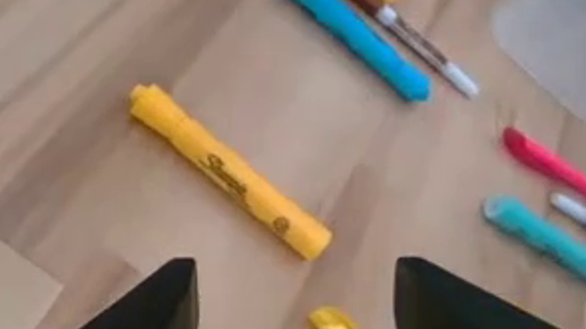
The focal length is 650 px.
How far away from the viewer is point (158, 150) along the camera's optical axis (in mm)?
314

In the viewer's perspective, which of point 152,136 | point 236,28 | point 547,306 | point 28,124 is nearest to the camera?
point 28,124

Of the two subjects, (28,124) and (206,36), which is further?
(206,36)

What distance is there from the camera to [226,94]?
0.352 metres

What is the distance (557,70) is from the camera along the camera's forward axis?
1.684 feet

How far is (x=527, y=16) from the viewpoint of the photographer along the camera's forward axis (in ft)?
1.635

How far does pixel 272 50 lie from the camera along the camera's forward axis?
1.262ft

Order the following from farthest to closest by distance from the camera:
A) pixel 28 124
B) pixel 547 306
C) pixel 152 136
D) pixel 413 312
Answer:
pixel 547 306
pixel 152 136
pixel 28 124
pixel 413 312

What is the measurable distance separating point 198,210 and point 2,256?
94mm

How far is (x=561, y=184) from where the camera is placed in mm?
481

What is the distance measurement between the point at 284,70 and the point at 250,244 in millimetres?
115

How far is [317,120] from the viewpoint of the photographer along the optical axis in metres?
0.380

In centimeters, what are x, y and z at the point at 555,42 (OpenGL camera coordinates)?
(19.5, 9.1, -50.0)

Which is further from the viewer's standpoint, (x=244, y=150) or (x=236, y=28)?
(x=236, y=28)

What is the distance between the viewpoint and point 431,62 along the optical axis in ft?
1.500

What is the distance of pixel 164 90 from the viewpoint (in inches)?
13.06

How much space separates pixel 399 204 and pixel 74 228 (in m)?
0.193

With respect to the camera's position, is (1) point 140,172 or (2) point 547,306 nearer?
(1) point 140,172

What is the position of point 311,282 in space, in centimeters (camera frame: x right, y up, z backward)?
(0.9, -6.0, -32.9)

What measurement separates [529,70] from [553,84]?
0.071ft

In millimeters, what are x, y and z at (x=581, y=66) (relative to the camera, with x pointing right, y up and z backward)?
(215, 73, -503)

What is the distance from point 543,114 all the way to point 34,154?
1.257ft

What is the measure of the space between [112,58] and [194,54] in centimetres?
4.8
